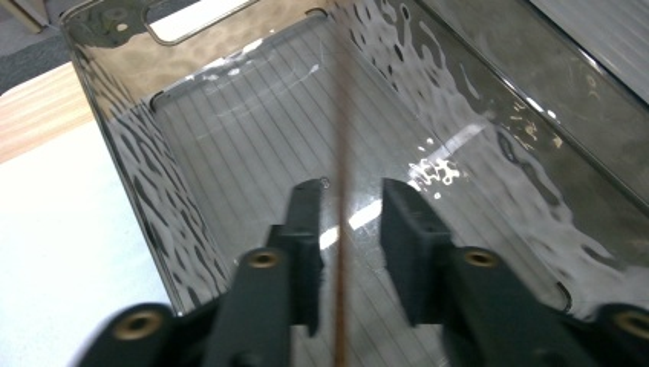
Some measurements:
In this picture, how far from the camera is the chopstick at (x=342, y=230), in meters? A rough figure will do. 0.19
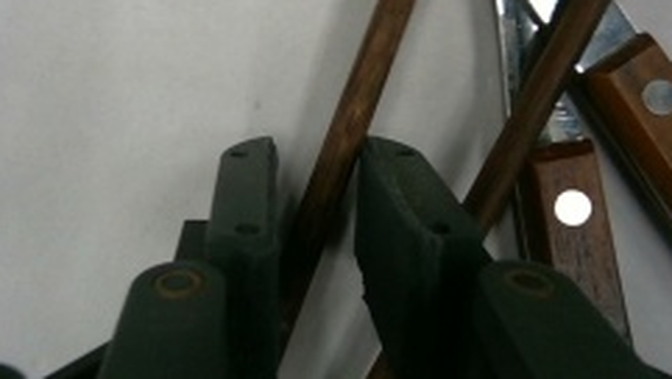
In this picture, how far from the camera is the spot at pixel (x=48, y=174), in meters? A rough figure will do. 0.11
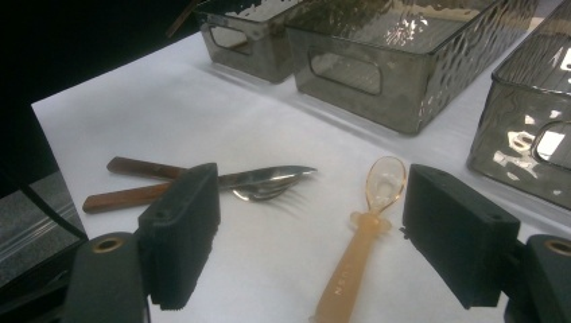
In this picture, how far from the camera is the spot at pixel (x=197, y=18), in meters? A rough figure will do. 0.40
